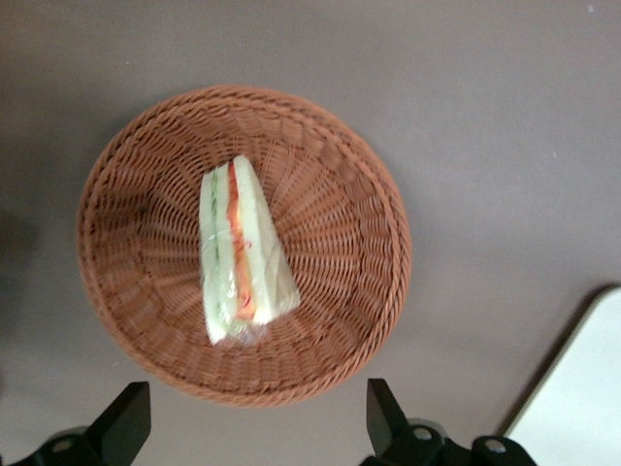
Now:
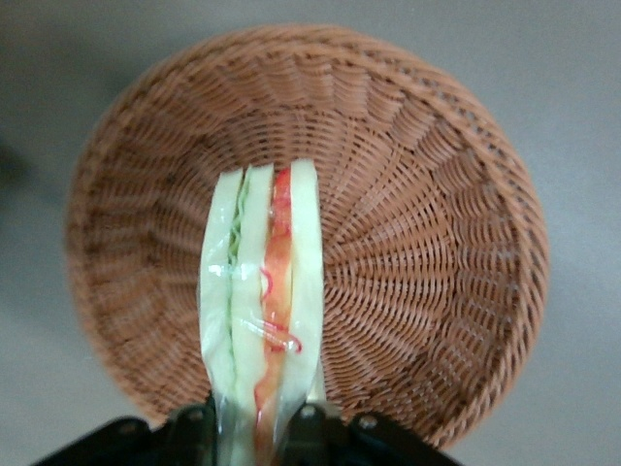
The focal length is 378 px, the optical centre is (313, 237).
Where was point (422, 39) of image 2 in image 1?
[289, 73]
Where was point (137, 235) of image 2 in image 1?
[131, 256]
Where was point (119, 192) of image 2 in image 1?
[112, 227]
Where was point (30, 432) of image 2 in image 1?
hidden
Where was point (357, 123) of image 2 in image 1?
[260, 139]
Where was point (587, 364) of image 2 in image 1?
[473, 265]
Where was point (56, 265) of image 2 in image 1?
[76, 297]
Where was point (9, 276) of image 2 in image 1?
[42, 316]
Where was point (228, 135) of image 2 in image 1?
[176, 169]
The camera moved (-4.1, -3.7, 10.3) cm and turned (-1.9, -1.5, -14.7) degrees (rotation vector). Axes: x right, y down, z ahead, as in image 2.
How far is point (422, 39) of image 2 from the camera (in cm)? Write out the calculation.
In image 1: (289, 73)
Lens distortion: small
Corrected for the turn = (289, 73) rotated by (1.9, 1.5, 14.7) degrees = (343, 59)
Shift in x = 343 - 422 = -79 px
Pixels from centre = 343 - 313 = 30 px
Depth = (focal length * move right - pixels from centre * move ahead) / shift = (378 * (-4.1) - 30 * 10.3) / (-79) = (-1549.8 - 309) / (-79) = -1858.8 / (-79) = 23.5 cm
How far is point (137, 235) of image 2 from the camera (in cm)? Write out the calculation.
In image 1: (131, 256)
Lens distortion: small
Corrected for the turn = (131, 256) rotated by (1.9, 1.5, 14.7) degrees = (145, 198)
Shift in y = 198 - 235 = -37 px
Pixels from centre = 198 - 237 = -39 px
Depth = (focal length * move down - pixels from centre * move ahead) / shift = (378 * (-3.7) - (-39) * 10.3) / (-37) = (-1398.6 - (-401.7)) / (-37) = -996.9 / (-37) = 26.9 cm
